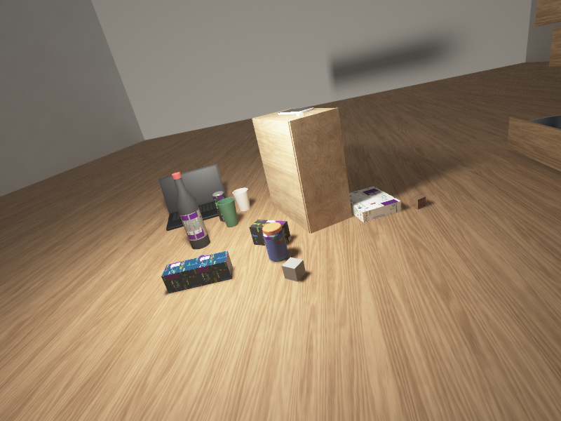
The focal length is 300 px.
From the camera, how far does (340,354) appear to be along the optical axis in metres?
0.618

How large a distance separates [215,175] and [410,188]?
975 mm

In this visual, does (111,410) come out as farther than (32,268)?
No

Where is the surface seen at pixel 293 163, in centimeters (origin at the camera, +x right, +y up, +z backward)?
(4.4, 15.9, -102.8)

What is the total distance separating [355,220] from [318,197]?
0.178 m

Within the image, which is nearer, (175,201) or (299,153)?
(299,153)

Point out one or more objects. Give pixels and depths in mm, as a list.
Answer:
- bottle [190, 215]: 1127 mm
- box [373, 204]: 1123 mm
- cup [242, 198]: 1415 mm
- jar [275, 241]: 947 mm

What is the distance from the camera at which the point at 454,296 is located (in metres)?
0.695

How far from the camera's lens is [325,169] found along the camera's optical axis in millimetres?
1052

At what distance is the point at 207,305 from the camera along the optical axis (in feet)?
2.796

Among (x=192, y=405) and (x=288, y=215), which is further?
(x=288, y=215)

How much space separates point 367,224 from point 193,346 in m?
0.690

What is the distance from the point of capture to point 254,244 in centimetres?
111.9

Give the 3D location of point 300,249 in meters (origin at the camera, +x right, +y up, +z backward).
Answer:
(0.068, -0.132, -1.023)

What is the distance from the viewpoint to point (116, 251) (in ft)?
4.357

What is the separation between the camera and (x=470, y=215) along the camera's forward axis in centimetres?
99.8

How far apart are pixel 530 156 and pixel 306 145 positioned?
997mm

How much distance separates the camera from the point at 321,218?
1.107 m
